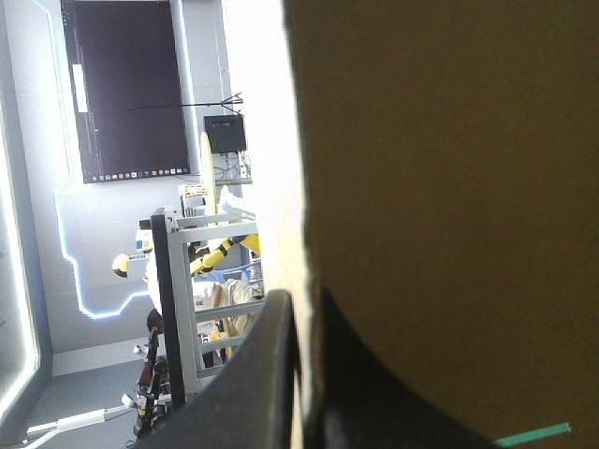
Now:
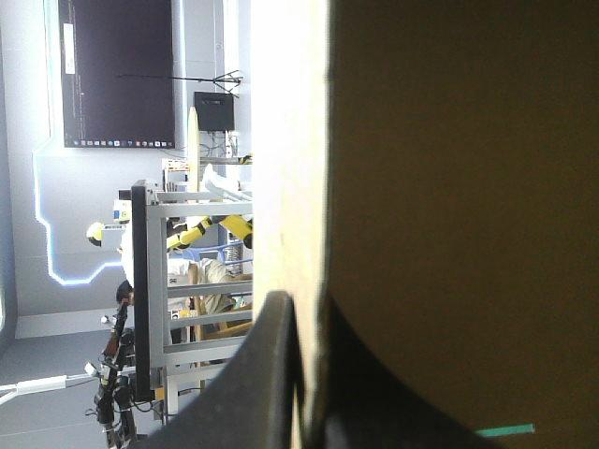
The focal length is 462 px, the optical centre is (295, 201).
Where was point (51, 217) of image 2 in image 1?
[76, 253]
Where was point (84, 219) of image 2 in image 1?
[109, 252]
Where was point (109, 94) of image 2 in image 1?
[121, 127]
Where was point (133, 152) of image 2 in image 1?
[150, 182]
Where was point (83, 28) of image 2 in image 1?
[92, 67]
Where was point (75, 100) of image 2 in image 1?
[90, 137]
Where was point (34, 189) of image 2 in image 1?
[58, 227]
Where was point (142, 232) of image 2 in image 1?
[165, 259]
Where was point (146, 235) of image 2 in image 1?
[169, 262]
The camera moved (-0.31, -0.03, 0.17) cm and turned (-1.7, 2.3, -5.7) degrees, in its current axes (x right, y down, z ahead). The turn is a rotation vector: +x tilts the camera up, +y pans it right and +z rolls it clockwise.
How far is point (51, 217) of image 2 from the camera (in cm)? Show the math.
Same point in image 1: (76, 253)
Lens distortion: small
Without the rotation = (76, 253) rotated by (1.7, -2.3, 5.7) degrees = (50, 217)
Disparity in x = 50 - 51 = -1 px, too small to triangulate
Estimated depth: about 222.5 cm
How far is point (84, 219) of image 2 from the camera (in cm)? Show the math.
Same point in image 1: (109, 252)
Lens distortion: small
Without the rotation = (109, 252) rotated by (1.7, -2.3, 5.7) degrees = (84, 219)
Disparity in x = 84 - 84 = 0 px, too small to triangulate
Estimated depth: about 228.1 cm
